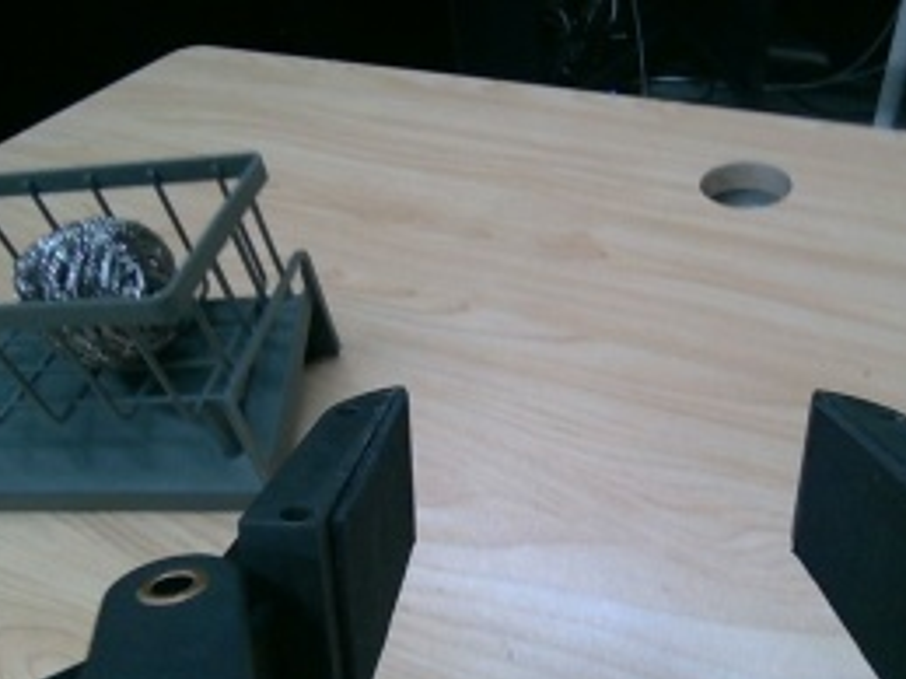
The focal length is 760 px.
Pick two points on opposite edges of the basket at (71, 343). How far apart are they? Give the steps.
True size: about 13.2 cm
Endpoints: (71, 169), (71, 505)
Apparent size = 505 - 169 = 336 px
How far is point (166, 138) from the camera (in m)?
0.553
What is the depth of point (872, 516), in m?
0.085
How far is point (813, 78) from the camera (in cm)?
192.8
